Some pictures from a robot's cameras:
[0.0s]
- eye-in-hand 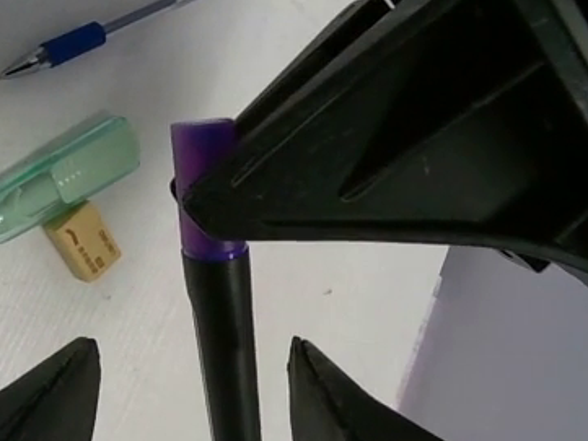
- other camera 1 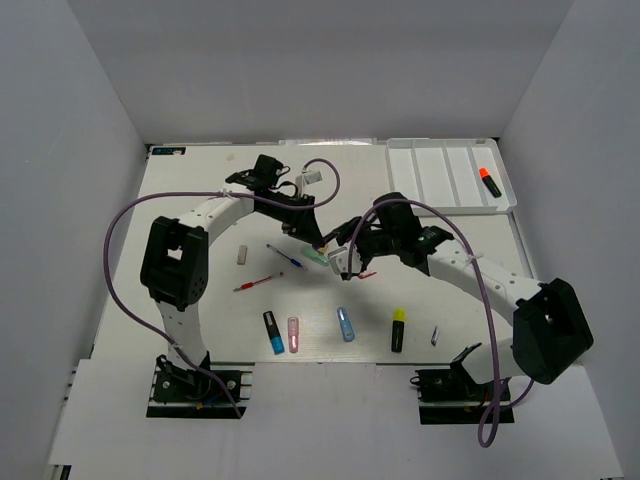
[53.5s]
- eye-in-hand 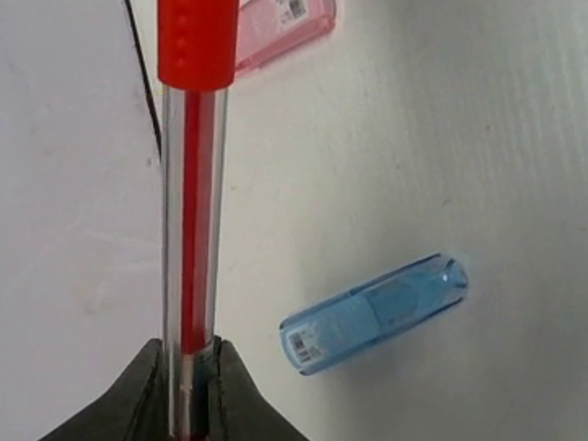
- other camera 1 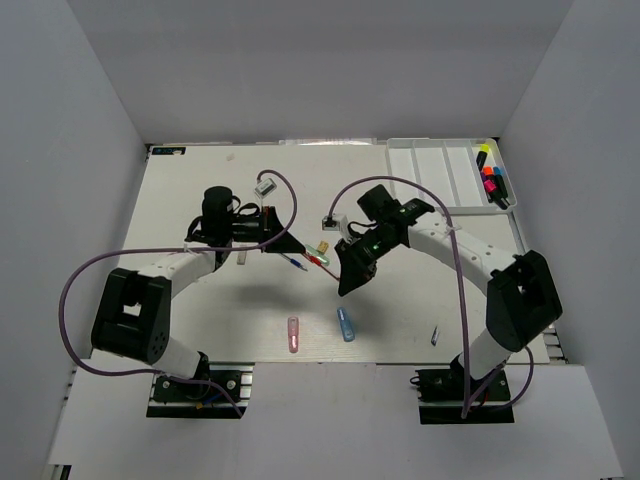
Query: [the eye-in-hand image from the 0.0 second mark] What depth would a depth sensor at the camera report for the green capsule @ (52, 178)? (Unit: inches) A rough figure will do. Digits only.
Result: 10
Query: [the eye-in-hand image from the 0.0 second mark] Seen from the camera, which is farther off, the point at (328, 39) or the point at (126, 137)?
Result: point at (126, 137)
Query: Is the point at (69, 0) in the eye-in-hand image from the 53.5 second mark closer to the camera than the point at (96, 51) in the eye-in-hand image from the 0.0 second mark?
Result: no
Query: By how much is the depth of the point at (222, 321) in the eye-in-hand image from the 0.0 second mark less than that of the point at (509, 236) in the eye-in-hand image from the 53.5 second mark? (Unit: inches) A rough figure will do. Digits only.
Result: 3
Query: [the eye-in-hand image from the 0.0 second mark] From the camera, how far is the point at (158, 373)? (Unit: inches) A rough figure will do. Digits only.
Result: 13
